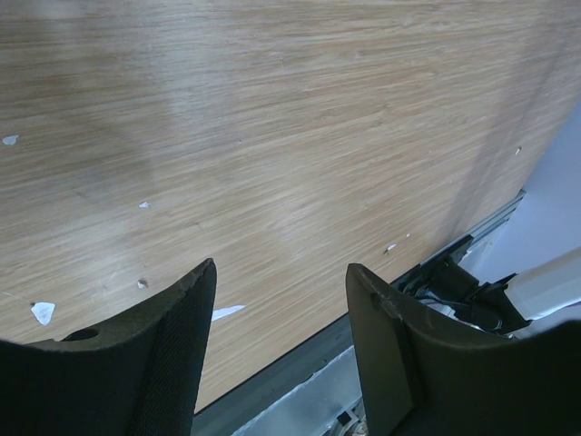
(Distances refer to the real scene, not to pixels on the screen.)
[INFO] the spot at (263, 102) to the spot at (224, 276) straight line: 122 mm
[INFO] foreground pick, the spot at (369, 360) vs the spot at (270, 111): the spot at (369, 360)
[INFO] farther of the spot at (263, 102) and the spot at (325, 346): the spot at (325, 346)
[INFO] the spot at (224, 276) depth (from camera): 245 mm
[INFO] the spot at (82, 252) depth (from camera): 165 mm
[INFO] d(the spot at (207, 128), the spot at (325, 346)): 378 mm
